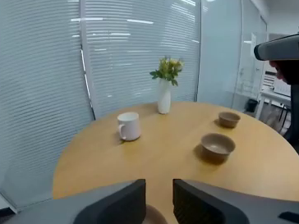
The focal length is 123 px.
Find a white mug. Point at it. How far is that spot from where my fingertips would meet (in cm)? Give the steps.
Where the fingertips would meet: pixel (165, 176), depth ≈ 11.0 cm
White mug: pixel (129, 126), depth ≈ 44.5 cm
Forward = object depth - fingertip depth = 44.5 - 11.0 = 33.5 cm
Right of the fingertips ≈ -11.0 cm
Down from the fingertips ≈ -2.7 cm
Straight-line distance = √(forward² + right² + down²) = √(33.5² + (-11.0)² + (-2.7)²) = 35.4 cm
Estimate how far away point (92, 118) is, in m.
0.841
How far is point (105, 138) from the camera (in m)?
0.505
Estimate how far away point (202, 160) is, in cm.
37.5
